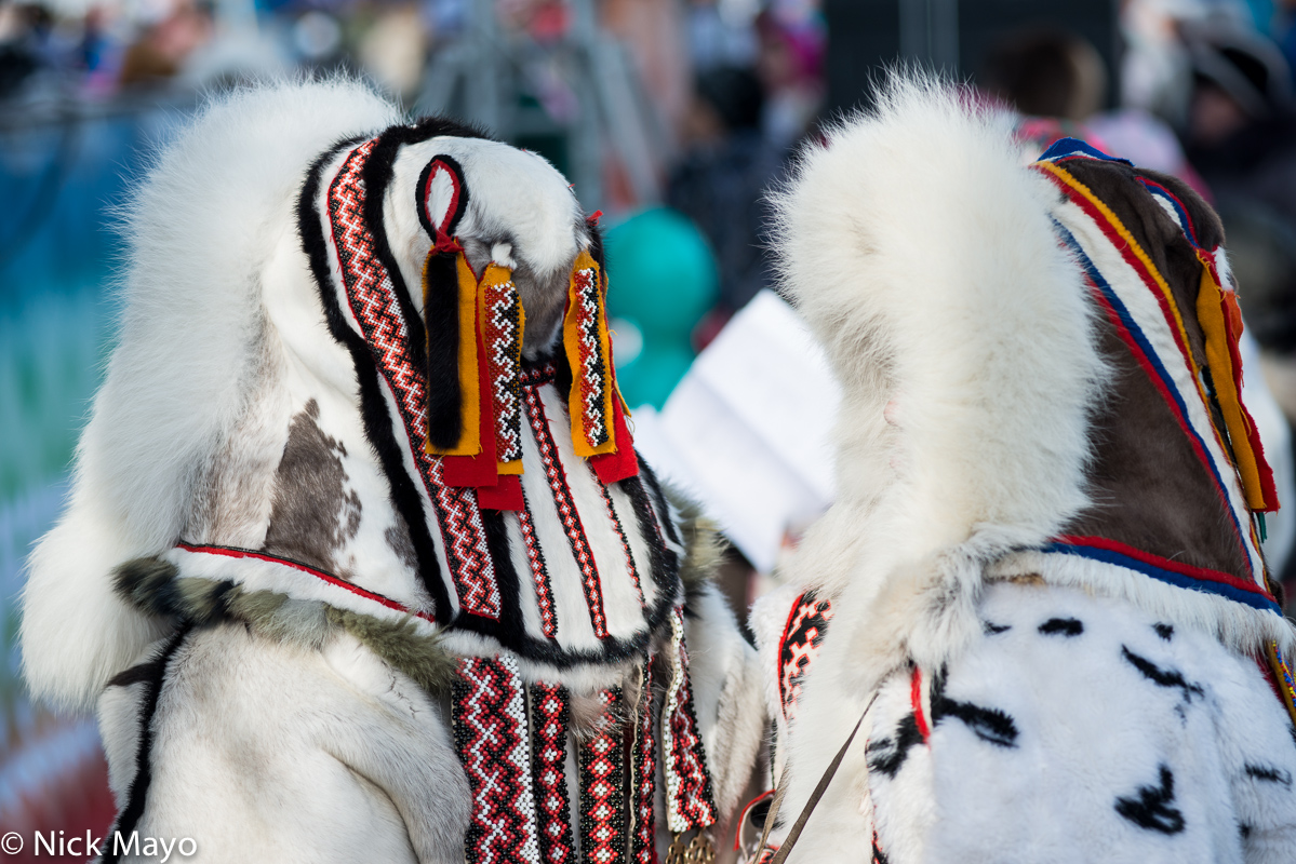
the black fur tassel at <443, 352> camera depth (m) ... 0.90
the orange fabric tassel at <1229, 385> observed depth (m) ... 0.92
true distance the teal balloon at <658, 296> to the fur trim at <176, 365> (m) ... 0.93
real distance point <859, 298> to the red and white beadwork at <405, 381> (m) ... 0.26
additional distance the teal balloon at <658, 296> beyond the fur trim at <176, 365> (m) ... 0.88
